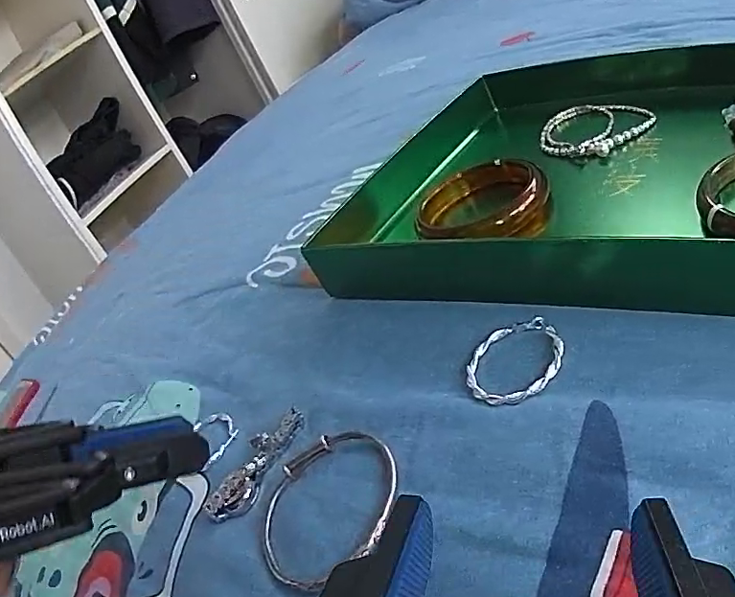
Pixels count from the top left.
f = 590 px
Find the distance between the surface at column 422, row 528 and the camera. 11.2 centimetres
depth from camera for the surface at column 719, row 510 13.5 centimetres
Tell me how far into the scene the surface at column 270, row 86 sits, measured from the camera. 161.6 centimetres
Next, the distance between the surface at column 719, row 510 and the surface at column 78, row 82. 174.6 centimetres
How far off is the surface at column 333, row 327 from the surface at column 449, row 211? 9.3 centimetres
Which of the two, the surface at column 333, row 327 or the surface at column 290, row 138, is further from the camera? the surface at column 290, row 138
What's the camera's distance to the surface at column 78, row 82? 144.8 centimetres
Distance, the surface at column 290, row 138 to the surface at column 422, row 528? 67.4 centimetres
